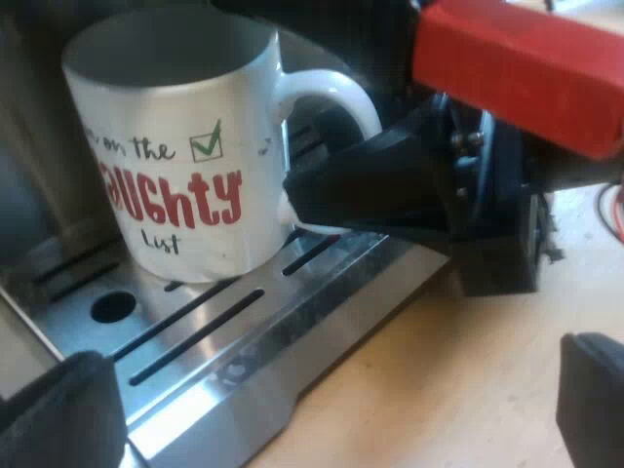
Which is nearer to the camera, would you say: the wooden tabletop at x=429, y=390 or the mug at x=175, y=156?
the mug

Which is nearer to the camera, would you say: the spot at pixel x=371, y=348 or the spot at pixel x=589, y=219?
the spot at pixel x=371, y=348

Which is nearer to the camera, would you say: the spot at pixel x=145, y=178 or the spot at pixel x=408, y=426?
the spot at pixel x=145, y=178

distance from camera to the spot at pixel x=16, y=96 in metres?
~0.242 metres

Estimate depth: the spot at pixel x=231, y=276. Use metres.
~0.263 metres

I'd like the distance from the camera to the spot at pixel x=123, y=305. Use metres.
~0.256 metres

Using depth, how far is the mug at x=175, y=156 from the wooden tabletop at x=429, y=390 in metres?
~0.160 metres

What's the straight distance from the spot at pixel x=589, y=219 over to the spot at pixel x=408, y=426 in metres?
~0.186 metres

